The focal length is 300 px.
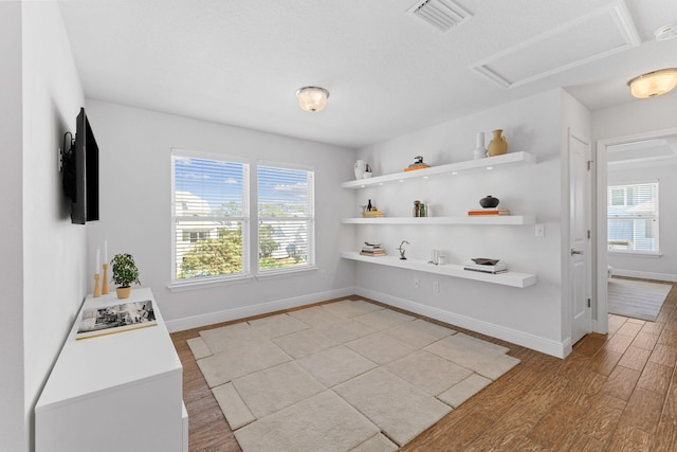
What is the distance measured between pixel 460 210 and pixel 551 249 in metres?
1.04

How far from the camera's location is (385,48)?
7.20 ft

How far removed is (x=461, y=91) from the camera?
294cm

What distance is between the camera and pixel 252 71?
2516 mm

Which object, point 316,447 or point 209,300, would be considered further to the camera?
point 209,300

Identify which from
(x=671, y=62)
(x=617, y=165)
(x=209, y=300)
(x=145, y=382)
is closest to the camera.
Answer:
(x=145, y=382)

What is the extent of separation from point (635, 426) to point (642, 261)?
6483 mm

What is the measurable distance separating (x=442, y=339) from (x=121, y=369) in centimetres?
289

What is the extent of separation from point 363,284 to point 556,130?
11.0 ft

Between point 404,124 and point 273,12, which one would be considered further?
point 404,124

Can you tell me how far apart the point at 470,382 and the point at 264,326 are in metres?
2.32

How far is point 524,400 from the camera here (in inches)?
86.0

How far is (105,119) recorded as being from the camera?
123 inches

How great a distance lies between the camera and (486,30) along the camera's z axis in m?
1.98

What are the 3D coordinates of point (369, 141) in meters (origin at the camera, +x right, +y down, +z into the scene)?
(0.49, -1.33, 4.75)

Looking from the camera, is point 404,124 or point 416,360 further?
point 404,124

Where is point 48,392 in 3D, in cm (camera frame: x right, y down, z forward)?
(-114, 65, 119)

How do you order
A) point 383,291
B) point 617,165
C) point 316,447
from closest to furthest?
point 316,447 < point 383,291 < point 617,165

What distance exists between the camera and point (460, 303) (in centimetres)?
370

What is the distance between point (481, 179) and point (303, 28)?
252 cm

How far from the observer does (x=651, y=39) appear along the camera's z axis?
207cm

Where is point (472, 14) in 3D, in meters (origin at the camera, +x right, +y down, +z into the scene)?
(0.81, -1.27, 1.82)

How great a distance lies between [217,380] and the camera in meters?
2.47
